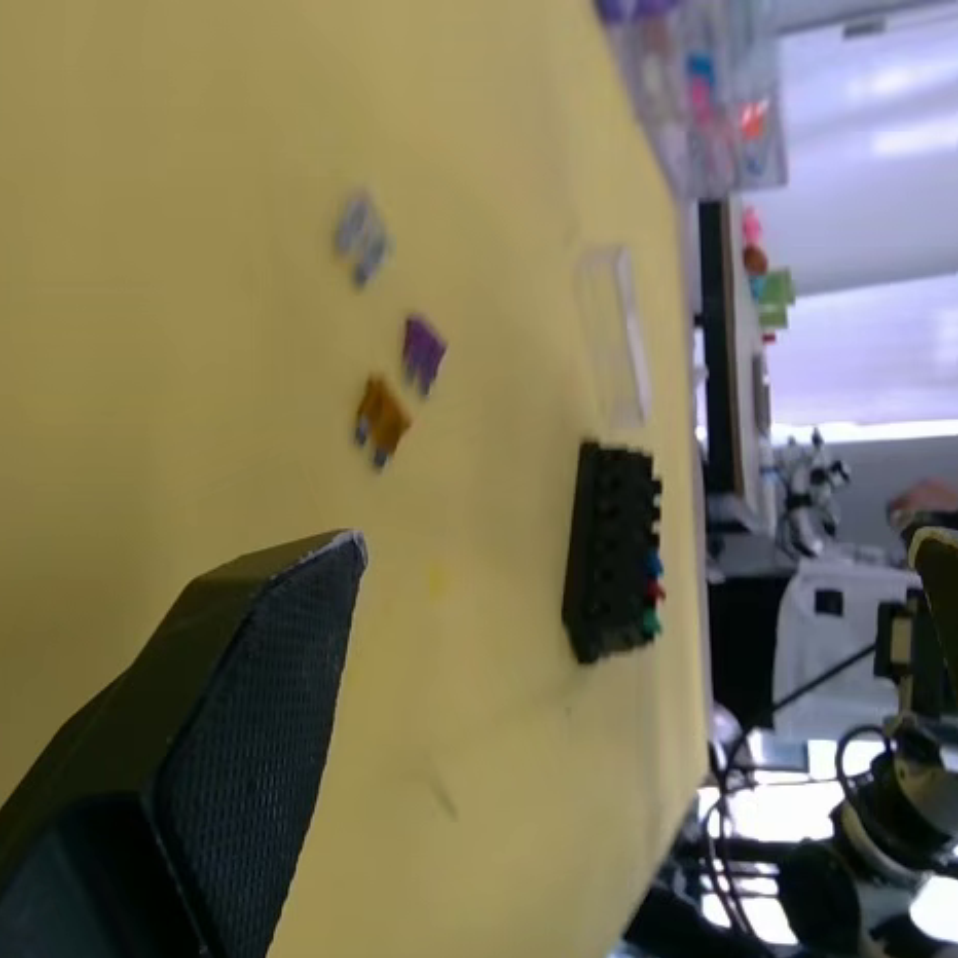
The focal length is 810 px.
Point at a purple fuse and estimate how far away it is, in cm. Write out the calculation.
Pixel: (422, 354)
Edges: (419, 388), (427, 323)
Apparent size = √((427 - 419)² + (388 - 323)²) = 65 px
True size ≈ 1.8 cm
Distance = focal length × true size / apparent size = 810 × 1.8 / 65 = 22.4 cm
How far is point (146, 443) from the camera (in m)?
0.117
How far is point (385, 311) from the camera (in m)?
0.196
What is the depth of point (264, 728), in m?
0.072
